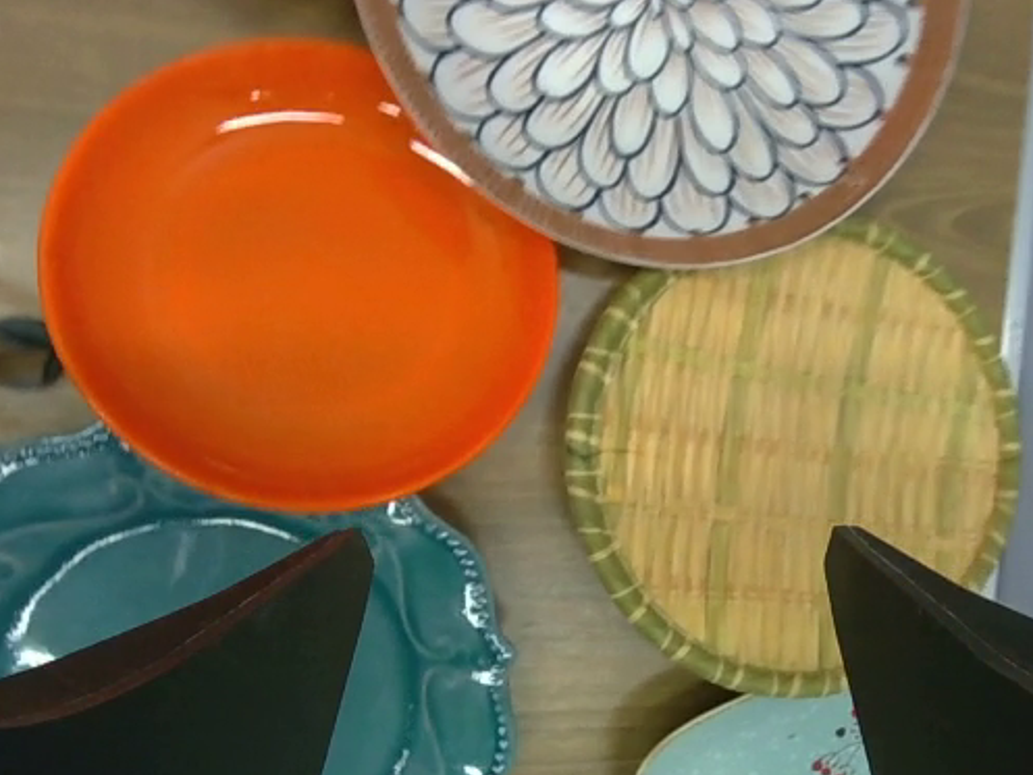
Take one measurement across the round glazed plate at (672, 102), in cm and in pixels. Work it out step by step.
Real size ≈ 17.8 cm
Opposite edges: (406, 102), (936, 102)
Size in pixels = 936 - 406 = 530 px
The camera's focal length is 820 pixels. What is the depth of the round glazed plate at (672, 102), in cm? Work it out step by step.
Depth = focal length · real size / size in pixels = 820 · 17.8 / 530 = 27.5 cm
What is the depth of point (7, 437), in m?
0.261
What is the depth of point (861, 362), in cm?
31.3
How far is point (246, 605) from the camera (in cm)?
10.5
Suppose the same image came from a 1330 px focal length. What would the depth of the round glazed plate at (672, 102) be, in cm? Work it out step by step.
Depth = focal length · real size / size in pixels = 1330 · 17.8 / 530 = 44.7 cm
